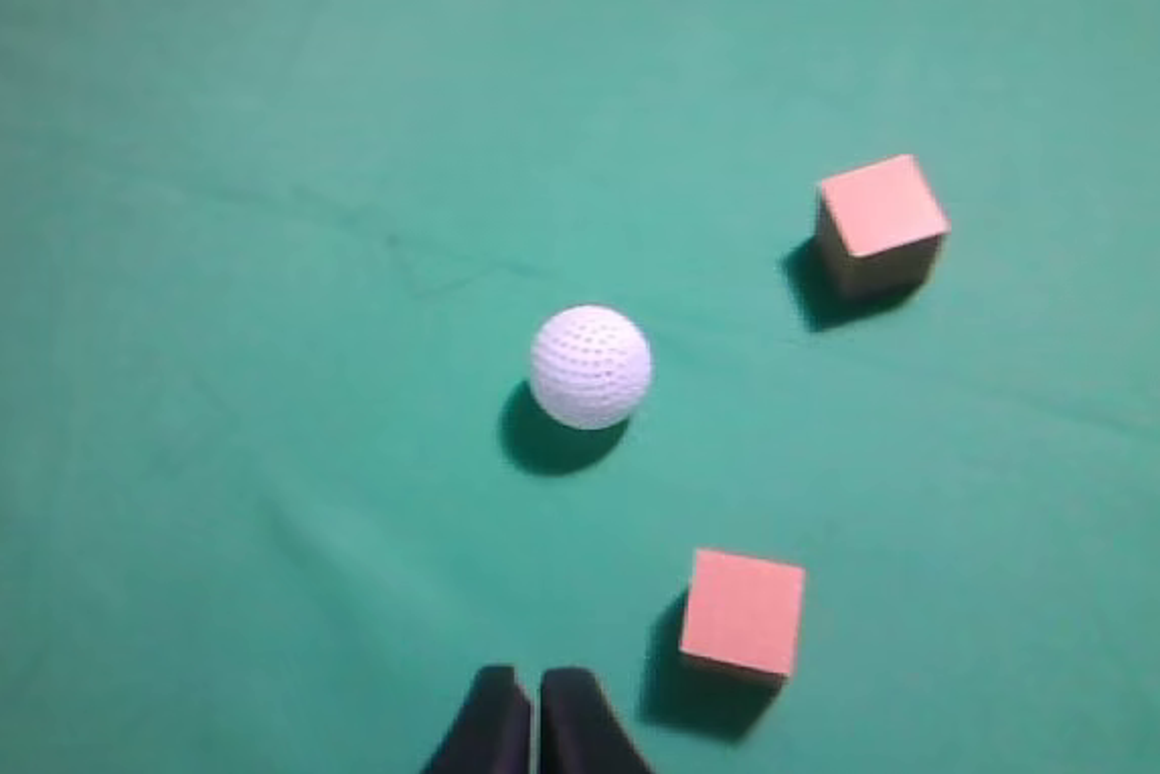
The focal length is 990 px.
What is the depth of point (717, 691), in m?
0.307
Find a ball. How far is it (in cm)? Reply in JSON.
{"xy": [590, 367], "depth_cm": 30.9}
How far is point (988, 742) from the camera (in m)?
0.290
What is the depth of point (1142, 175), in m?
0.348
